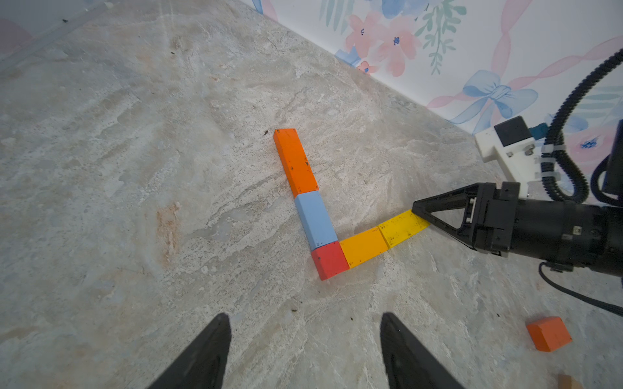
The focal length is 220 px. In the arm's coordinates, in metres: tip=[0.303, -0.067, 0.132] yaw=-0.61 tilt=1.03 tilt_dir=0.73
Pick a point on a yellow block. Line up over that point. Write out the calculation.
Yellow block: pixel (366, 245)
Spot straight below the gripper: (260, 326)
Gap right in the picture ≈ 0.112 m
Gap up in the picture ≈ 0.077 m
Picture right, in the arm's axes = (cos(yaw), sin(yaw)) = (cos(-0.61), sin(-0.61)) = (0.820, -0.573)
Picture up, in the arm's axes = (-sin(yaw), cos(yaw)) = (0.573, 0.820)
Move = gap right × picture right + gap up × picture up = 0.112 × (0.820, -0.573) + 0.077 × (0.573, 0.820) = (0.136, -0.001) m
Target = tip + move = (0.303, -0.067) + (0.136, -0.001) = (0.439, -0.068) m
Length of the move = √(0.136² + (-0.001)²) = 0.136 m
Lined up to begin with (within 0.02 m)? 0.136 ≥ 0.02, so no
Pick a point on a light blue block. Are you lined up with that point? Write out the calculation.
Light blue block: pixel (310, 206)
Spot straight below the gripper: (260, 326)
Gap right in the picture ≈ 0.041 m
Gap up in the picture ≈ 0.112 m
Picture right, in the arm's axes = (cos(yaw), sin(yaw)) = (cos(-0.61), sin(-0.61)) = (0.820, -0.573)
Picture up, in the arm's axes = (-sin(yaw), cos(yaw)) = (0.573, 0.820)
Move = gap right × picture right + gap up × picture up = 0.041 × (0.820, -0.573) + 0.112 × (0.573, 0.820) = (0.098, 0.068) m
Target = tip + move = (0.303, -0.067) + (0.098, 0.068) = (0.401, 0.001) m
Length of the move = √(0.098² + 0.068²) = 0.119 m
Lined up (within 0.02 m)? 0.119 ≥ 0.02, so no
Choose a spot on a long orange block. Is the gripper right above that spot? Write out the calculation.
Long orange block: pixel (299, 174)
Spot straight below the gripper: (260, 326)
Gap right in the picture ≈ 0.028 m
Gap up in the picture ≈ 0.148 m
Picture right, in the arm's axes = (cos(yaw), sin(yaw)) = (cos(-0.61), sin(-0.61)) = (0.820, -0.573)
Picture up, in the arm's axes = (-sin(yaw), cos(yaw)) = (0.573, 0.820)
Move = gap right × picture right + gap up × picture up = 0.028 × (0.820, -0.573) + 0.148 × (0.573, 0.820) = (0.108, 0.105) m
Target = tip + move = (0.303, -0.067) + (0.108, 0.105) = (0.411, 0.038) m
Length of the move = √(0.108² + 0.105²) = 0.151 m
Lined up (within 0.02 m)? 0.151 ≥ 0.02, so no
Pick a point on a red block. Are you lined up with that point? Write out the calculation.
Red block: pixel (329, 260)
Spot straight below the gripper: (260, 326)
Gap right in the picture ≈ 0.064 m
Gap up in the picture ≈ 0.057 m
Picture right, in the arm's axes = (cos(yaw), sin(yaw)) = (cos(-0.61), sin(-0.61)) = (0.820, -0.573)
Picture up, in the arm's axes = (-sin(yaw), cos(yaw)) = (0.573, 0.820)
Move = gap right × picture right + gap up × picture up = 0.064 × (0.820, -0.573) + 0.057 × (0.573, 0.820) = (0.085, 0.010) m
Target = tip + move = (0.303, -0.067) + (0.085, 0.010) = (0.388, -0.057) m
Length of the move = √(0.085² + 0.010²) = 0.086 m
Lined up (within 0.02 m)? 0.086 ≥ 0.02, so no
